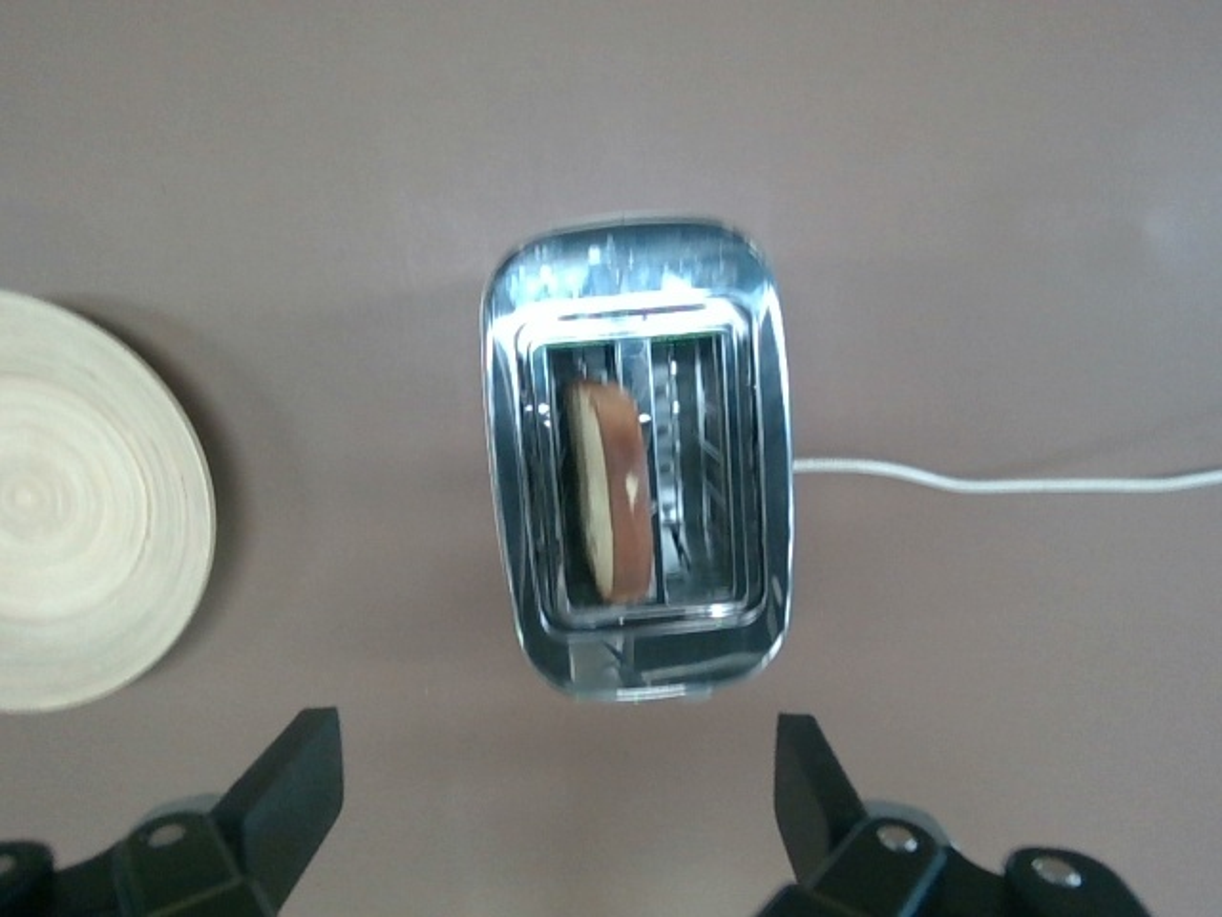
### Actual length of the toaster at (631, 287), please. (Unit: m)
around 0.250 m

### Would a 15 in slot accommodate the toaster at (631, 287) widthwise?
yes

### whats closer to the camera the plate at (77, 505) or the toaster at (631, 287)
the toaster

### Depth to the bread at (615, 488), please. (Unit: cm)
around 32.2 cm

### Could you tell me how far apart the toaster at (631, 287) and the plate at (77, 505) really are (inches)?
around 18.4 in

